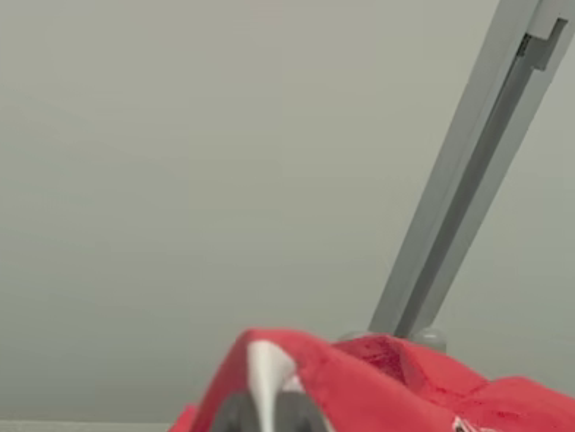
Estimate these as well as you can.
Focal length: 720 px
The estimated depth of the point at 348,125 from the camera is twenty-one inches.
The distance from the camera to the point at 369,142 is twenty-one inches.
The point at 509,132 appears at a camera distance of twenty-two inches.
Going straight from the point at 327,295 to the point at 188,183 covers six inches.
